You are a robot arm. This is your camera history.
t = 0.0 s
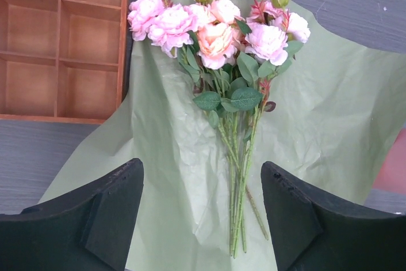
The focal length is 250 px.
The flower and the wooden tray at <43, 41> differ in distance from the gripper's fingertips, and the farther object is the wooden tray.
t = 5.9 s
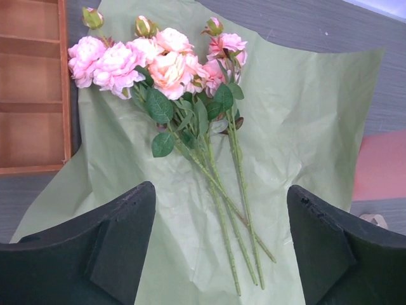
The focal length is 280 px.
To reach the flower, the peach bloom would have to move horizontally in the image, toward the left.
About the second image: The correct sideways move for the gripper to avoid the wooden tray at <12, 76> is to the right.
